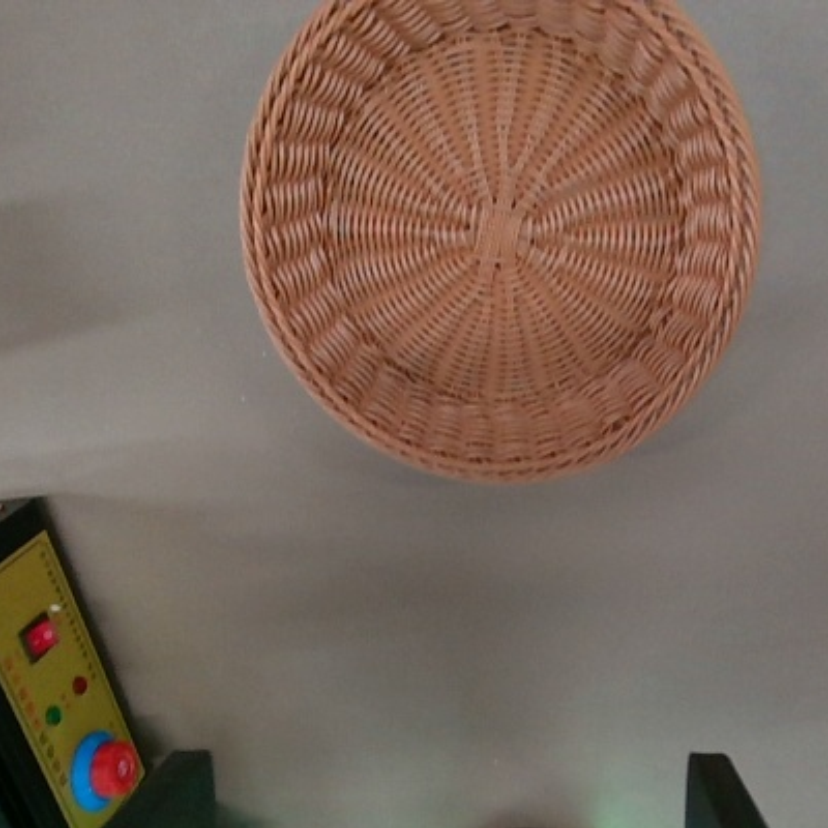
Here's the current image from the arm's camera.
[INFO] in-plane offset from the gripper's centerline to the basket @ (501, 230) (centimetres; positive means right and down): (1, -16)
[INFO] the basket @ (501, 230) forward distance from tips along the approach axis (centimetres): 36
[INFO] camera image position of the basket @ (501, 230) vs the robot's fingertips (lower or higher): higher
